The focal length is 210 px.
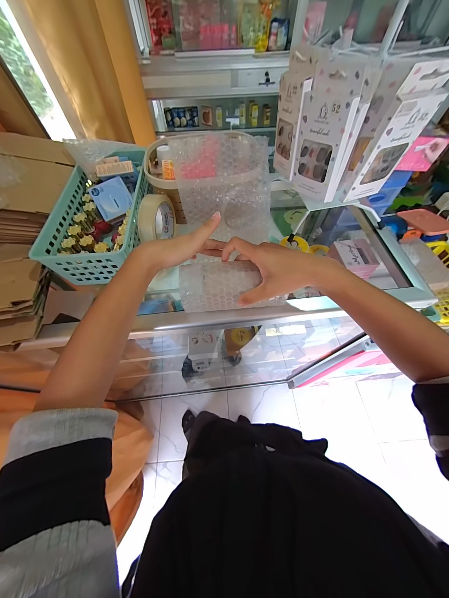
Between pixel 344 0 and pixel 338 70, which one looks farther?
pixel 344 0

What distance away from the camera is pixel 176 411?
1.175 metres

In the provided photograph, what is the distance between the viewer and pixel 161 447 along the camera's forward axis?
1104mm

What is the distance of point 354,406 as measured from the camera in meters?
1.163

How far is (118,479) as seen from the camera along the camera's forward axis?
0.846m

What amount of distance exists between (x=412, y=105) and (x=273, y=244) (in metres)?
0.198

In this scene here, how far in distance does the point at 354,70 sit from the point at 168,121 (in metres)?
1.595

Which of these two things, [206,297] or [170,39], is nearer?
[206,297]

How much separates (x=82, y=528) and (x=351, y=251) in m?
0.565

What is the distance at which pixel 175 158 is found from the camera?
1.104 feet

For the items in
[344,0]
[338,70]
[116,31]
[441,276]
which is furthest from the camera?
[344,0]

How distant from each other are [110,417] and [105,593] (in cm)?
12.5

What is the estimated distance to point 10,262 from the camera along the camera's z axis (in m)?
0.326

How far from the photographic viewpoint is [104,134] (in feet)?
2.653

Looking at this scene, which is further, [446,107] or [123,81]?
[446,107]

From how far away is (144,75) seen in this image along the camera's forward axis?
123.4 cm

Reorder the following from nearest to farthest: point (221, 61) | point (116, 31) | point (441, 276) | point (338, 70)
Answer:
point (338, 70)
point (441, 276)
point (116, 31)
point (221, 61)

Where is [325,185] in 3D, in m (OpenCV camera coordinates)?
(0.147, -0.165, 0.298)

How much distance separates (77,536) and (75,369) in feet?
0.437

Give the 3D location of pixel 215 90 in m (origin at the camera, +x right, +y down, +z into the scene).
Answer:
(-0.056, -1.302, 1.279)

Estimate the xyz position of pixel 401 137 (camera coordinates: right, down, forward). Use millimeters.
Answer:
(216, -197, 251)

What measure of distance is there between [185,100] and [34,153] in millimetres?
1438

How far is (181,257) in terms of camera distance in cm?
28.2
